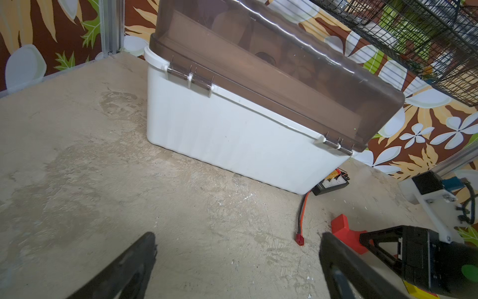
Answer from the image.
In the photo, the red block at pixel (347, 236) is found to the right of the gripper.
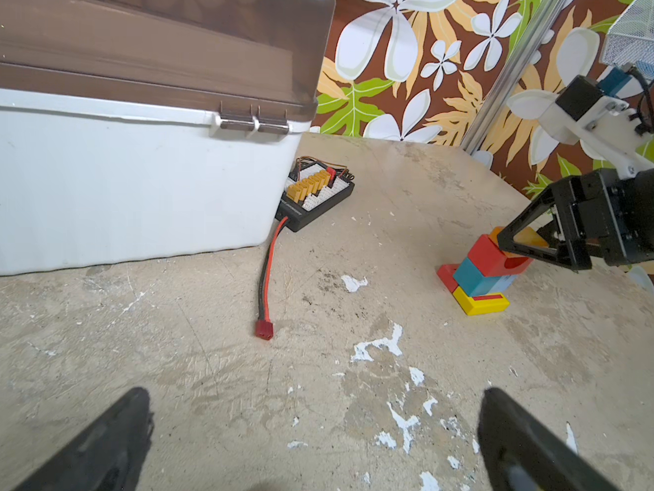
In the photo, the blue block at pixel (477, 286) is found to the right of the gripper.
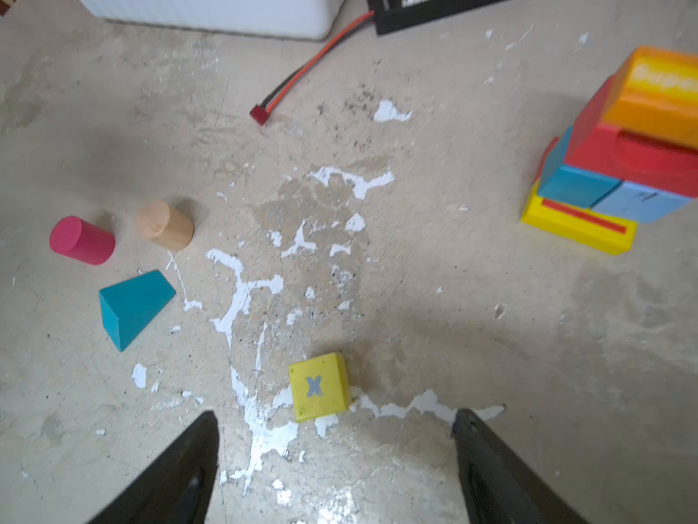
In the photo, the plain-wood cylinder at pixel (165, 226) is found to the left of the gripper.
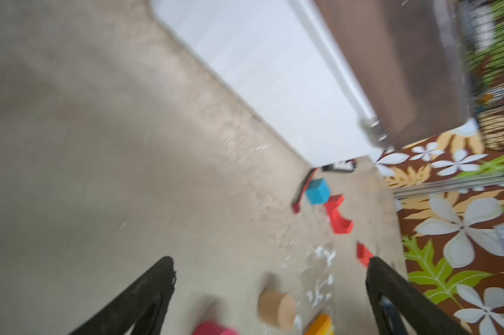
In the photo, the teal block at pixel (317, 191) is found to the right of the gripper.
